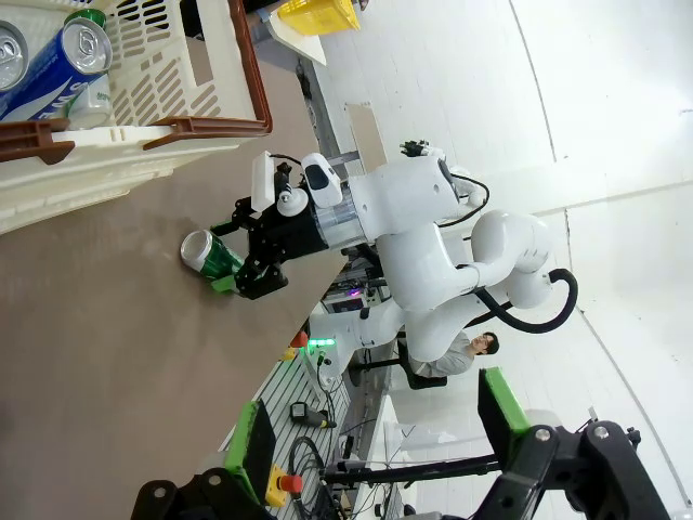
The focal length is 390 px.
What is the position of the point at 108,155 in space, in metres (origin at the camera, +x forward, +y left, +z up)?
(0.183, 0.132, 0.061)

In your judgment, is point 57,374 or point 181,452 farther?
point 181,452

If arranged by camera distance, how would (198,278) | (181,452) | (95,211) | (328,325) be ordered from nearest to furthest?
(95,211)
(181,452)
(198,278)
(328,325)

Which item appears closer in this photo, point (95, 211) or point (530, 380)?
point (95, 211)

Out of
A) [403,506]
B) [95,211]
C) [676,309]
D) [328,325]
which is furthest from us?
[676,309]

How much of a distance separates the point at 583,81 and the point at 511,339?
9.975 ft

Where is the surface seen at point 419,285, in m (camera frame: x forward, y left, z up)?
(0.514, -0.095, -0.025)

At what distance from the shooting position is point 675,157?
3319 mm

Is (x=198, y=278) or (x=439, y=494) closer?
(x=198, y=278)

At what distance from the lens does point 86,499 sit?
0.258m

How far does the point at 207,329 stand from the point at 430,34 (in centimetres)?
448.3

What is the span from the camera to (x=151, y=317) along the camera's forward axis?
41.5 cm

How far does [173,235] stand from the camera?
0.478m

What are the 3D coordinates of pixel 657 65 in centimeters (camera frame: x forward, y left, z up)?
(300.7, -354.3, 229.6)

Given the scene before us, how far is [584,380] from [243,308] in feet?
11.137

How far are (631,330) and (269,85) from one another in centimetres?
407.7

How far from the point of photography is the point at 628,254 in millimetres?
3908

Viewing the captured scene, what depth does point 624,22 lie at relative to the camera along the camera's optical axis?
2978 mm

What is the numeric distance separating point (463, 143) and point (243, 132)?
438.9 centimetres

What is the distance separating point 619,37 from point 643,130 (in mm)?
1112

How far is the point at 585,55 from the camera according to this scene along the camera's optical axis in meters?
3.337

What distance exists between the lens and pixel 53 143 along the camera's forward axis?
12.0 centimetres

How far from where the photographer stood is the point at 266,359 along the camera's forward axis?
2.113 ft
